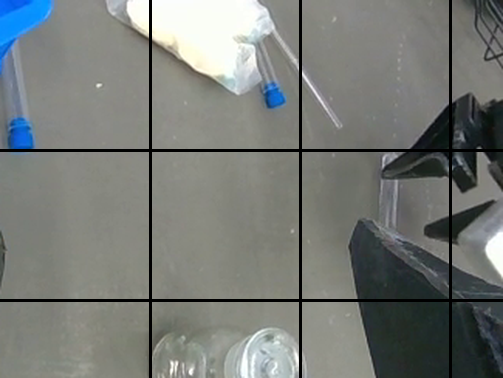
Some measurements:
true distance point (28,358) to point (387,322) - 23.9 cm
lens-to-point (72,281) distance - 33.2 cm
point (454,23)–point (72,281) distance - 47.7 cm
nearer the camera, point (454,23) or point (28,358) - Point (28,358)
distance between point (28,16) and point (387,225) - 33.0 cm
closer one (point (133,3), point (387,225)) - Point (133,3)
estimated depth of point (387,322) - 12.8 cm
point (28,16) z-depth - 26.2 cm
